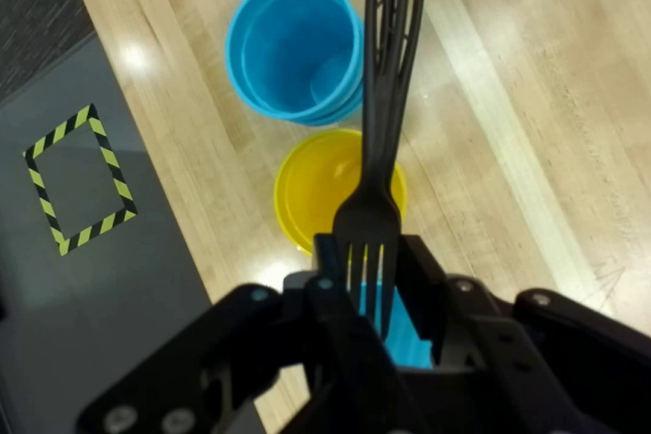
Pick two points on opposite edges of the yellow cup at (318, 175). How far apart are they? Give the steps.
Physical size ≈ 8.0 cm
Edge pixels: (286, 235), (344, 129)
Apparent size = √((344 − 286)² + (235 − 129)²) = 121 px
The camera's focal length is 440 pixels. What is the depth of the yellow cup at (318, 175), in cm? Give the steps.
Depth = focal length × physical size / apparent size = 440 × 8.0 / 121 = 29.1 cm
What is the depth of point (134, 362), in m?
1.813
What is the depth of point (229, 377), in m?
0.101
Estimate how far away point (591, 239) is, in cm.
34.0
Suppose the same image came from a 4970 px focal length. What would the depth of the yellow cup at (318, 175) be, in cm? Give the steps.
Depth = focal length × physical size / apparent size = 4970 × 8.0 / 121 = 328.6 cm
